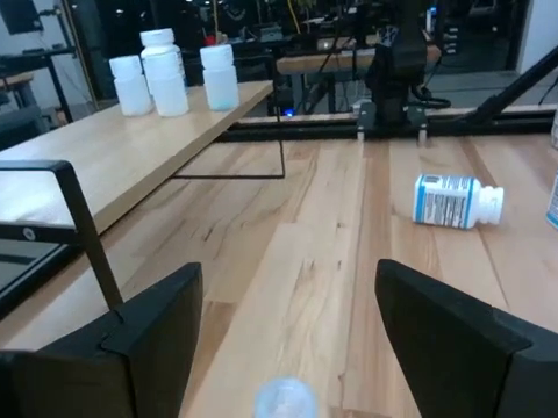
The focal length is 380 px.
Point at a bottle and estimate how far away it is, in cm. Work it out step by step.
Location: (455, 203)
Endpoints: (455, 226), (460, 177)
Size in pixels = sqrt((460 - 455)^2 + (226 - 177)^2) = 49 px
Physical size ≈ 5.3 cm
Distance from the camera = focal length * physical size / size in pixels = 380 * 5.3 / 49 = 41.1 cm
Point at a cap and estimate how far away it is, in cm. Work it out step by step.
Location: (161, 36)
Endpoints: (141, 39), (173, 35)
Size in pixels = sqrt((173 - 141)^2 + (39 - 35)^2) = 32 px
Physical size ≈ 3.4 cm
Distance from the camera = focal length * physical size / size in pixels = 380 * 3.4 / 32 = 40.4 cm
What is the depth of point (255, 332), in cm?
31.2
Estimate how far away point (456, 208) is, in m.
0.394
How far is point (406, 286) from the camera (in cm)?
8.8
